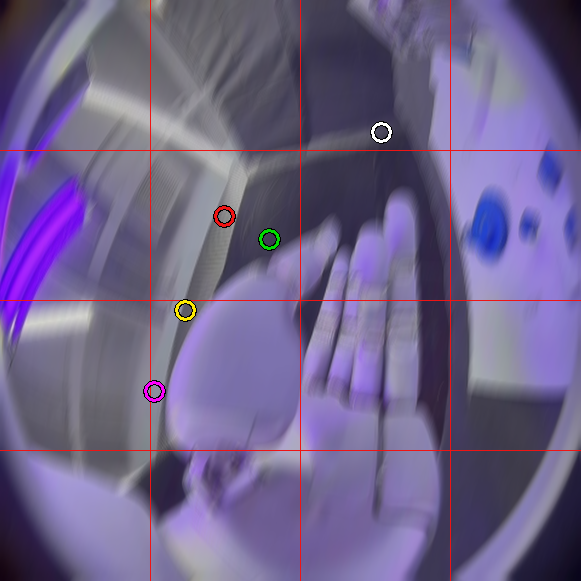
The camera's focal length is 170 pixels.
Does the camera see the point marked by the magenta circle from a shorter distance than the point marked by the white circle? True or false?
false
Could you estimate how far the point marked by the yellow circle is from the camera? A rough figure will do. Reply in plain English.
Maybe 136 centimeters.
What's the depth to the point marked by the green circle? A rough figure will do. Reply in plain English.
It's 100 centimeters away.
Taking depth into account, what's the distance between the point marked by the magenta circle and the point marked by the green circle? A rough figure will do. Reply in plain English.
Estimated: 159 centimeters.
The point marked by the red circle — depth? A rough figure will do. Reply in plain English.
That's 140 centimeters.
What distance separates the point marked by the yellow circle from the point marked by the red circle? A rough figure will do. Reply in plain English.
Estimated: 80 centimeters.
